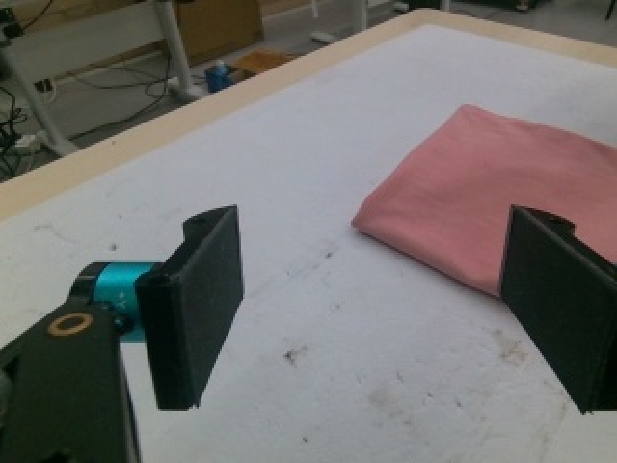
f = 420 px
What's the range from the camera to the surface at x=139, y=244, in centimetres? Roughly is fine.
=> 30 centimetres from the camera.
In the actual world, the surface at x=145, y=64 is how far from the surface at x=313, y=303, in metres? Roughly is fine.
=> Roughly 2.36 metres.
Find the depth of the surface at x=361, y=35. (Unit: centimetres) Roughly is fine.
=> 61 centimetres from the camera.
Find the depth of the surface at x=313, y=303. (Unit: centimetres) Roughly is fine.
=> Roughly 25 centimetres from the viewpoint.
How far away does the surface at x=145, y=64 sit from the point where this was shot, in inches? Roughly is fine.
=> 89 inches, roughly.
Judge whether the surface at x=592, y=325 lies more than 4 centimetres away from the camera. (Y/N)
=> Y.
